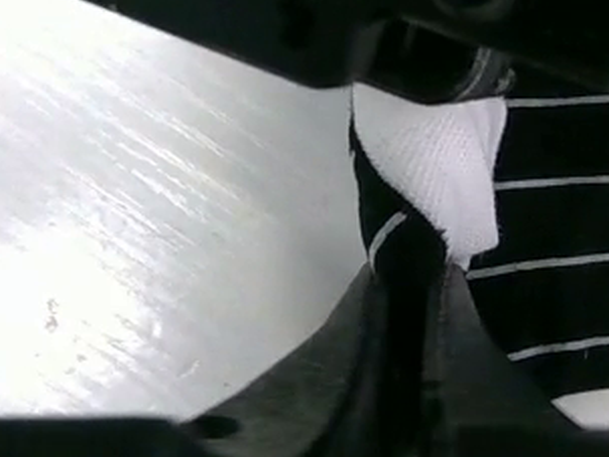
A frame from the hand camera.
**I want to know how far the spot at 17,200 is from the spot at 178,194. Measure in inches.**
1.1 inches

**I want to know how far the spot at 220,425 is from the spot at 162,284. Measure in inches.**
3.1 inches

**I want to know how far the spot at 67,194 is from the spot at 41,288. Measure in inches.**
0.7 inches

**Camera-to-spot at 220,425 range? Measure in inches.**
3.1 inches

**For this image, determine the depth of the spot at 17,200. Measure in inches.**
6.1 inches

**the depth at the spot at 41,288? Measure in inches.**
6.2 inches

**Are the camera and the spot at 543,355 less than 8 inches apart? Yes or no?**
yes

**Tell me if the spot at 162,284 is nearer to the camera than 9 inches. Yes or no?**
yes

